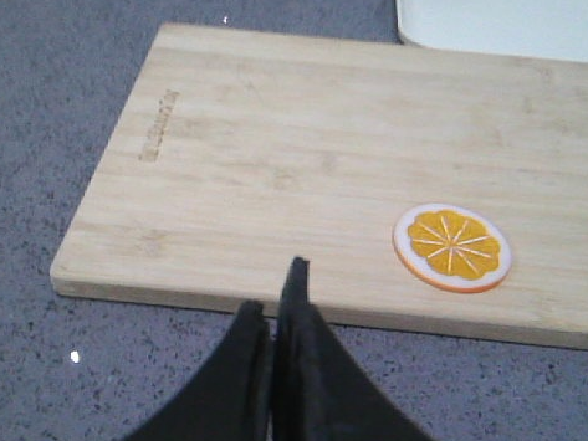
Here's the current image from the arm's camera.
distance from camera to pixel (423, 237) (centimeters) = 31.2
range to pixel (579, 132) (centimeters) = 39.0
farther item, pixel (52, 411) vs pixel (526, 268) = pixel (526, 268)
